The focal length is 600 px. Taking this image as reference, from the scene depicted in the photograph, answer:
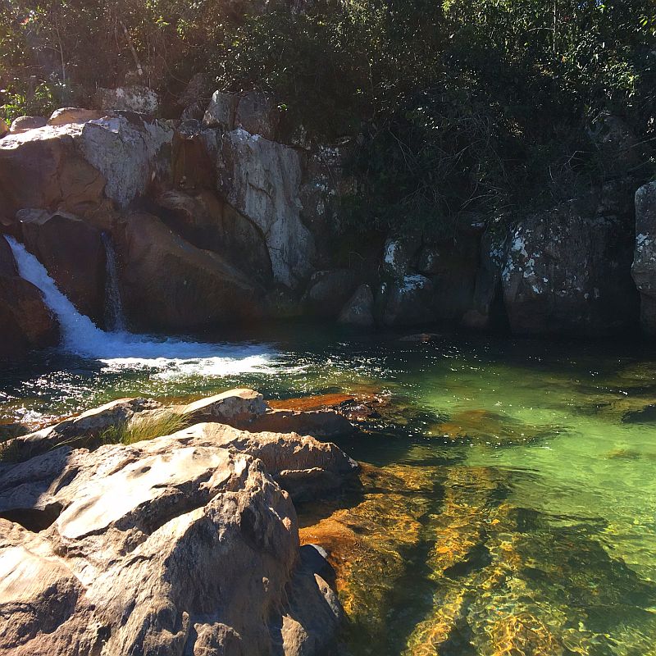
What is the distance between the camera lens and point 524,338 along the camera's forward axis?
10930 mm

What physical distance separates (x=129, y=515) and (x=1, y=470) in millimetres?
1577

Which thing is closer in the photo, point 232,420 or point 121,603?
point 121,603

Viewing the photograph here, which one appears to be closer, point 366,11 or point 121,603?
point 121,603

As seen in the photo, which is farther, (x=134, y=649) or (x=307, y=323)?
(x=307, y=323)

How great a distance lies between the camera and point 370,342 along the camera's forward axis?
10664 millimetres

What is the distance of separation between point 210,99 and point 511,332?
30.0ft

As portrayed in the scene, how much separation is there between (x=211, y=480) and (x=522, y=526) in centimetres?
204

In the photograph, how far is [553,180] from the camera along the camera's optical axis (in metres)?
11.3

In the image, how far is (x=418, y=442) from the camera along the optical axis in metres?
5.62

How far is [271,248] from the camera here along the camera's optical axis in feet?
43.2

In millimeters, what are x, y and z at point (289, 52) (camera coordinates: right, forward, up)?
(-881, 13539, 6224)

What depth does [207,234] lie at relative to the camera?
42.2ft

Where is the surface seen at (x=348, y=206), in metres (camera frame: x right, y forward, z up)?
(0.45, 13.26, 2.70)

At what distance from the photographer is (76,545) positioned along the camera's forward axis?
2486 millimetres

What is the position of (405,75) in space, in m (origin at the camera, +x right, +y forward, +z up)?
(1.72, 13.30, 5.60)

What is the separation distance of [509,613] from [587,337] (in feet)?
29.5

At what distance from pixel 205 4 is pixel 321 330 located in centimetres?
999

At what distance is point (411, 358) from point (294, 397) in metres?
2.77

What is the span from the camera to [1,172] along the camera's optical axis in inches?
418

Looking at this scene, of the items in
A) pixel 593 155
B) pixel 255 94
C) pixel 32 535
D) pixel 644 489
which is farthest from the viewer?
pixel 255 94

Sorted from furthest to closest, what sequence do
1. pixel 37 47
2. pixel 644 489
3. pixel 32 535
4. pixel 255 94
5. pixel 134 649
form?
pixel 37 47
pixel 255 94
pixel 644 489
pixel 32 535
pixel 134 649

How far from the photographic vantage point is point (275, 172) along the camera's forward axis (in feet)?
43.4
